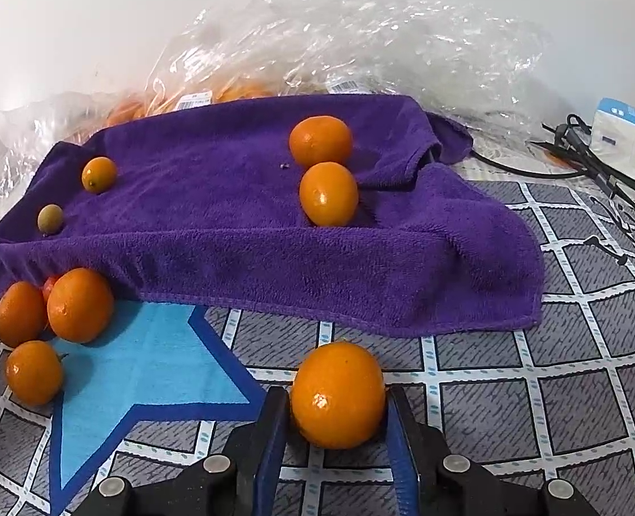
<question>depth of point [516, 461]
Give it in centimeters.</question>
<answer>Approximately 9.2 cm.</answer>
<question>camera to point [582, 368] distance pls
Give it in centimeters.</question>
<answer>The depth is 11.2 cm.</answer>
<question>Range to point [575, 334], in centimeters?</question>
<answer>It's about 12.5 cm away.</answer>
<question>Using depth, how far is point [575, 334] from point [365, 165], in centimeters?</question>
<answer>The distance is about 17.2 cm.</answer>
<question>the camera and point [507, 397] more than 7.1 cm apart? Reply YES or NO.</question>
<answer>YES</answer>
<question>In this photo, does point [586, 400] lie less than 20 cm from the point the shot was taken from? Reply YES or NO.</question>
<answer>YES</answer>
